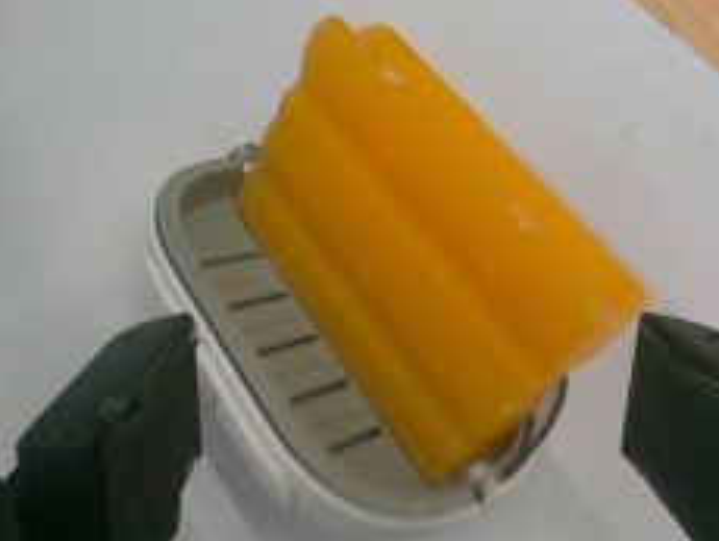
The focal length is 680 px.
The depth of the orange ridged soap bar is 6.5 inches.
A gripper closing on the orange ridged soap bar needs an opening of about 2.7 inches.
